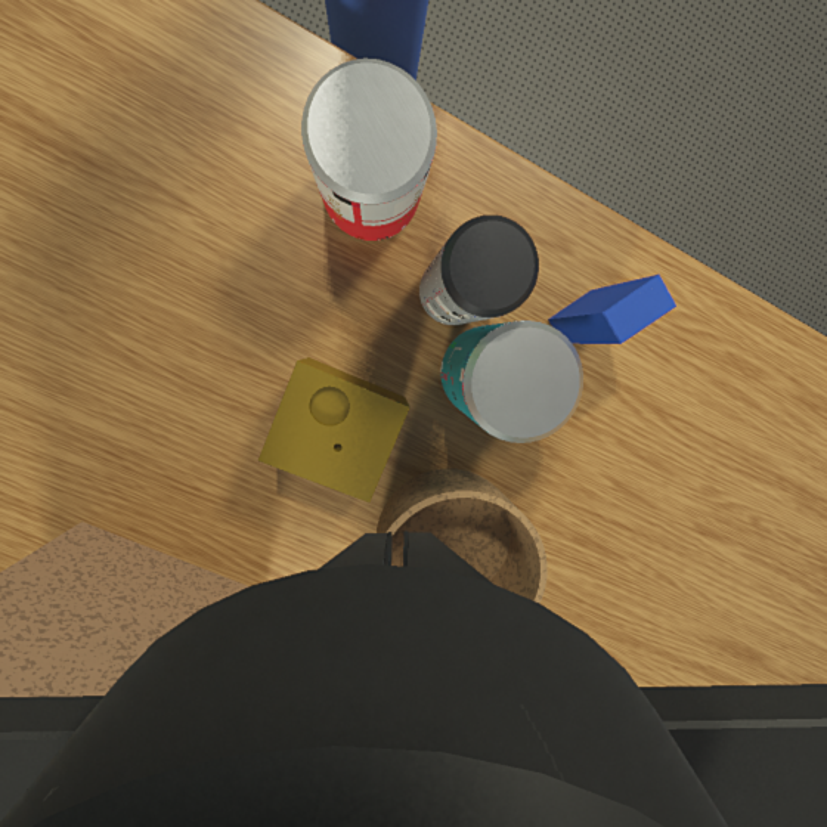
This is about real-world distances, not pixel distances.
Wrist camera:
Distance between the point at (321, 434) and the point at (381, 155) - 17.6cm
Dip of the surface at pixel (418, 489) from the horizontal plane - 88°
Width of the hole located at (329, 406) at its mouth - 2.7cm
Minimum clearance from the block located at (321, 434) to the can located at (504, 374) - 3.1cm
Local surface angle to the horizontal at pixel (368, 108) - 0°
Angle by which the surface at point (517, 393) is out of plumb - 90°
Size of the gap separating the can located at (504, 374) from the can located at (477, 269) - 0.6cm
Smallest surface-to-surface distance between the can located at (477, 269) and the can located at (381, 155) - 3.3cm
